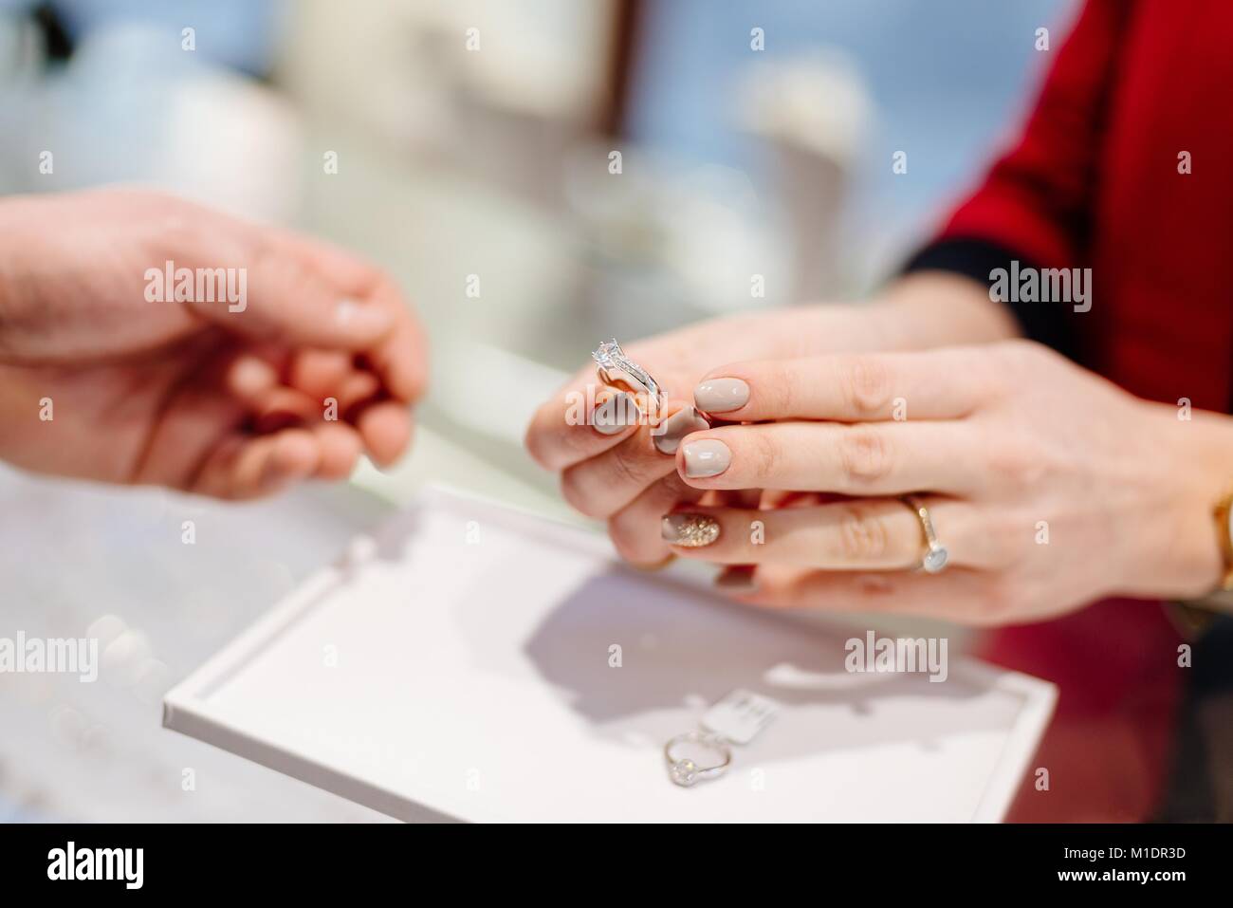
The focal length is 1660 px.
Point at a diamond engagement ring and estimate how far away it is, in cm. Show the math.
Position in the image: (929, 537)
Opposite edges: (913, 495), (937, 571)
Apparent size = √((937 − 913)² + (571 − 495)²) = 80 px
Physical size ≈ 2.2 cm
Depth = focal length × physical size ÷ apparent size = 1660 × 2.2 ÷ 80 = 45.7 cm
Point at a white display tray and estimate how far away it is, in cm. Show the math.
Position in the image: (546, 694)
Opposite edges: (183, 681), (1034, 743)
Apparent size = √((1034 − 183)² + (743 − 681)²) = 853 px
Physical size ≈ 23.0 cm
Depth = focal length × physical size ÷ apparent size = 1660 × 23.0 ÷ 853 = 44.8 cm
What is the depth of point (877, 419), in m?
0.446
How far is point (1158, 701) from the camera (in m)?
0.494
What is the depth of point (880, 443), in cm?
43.8
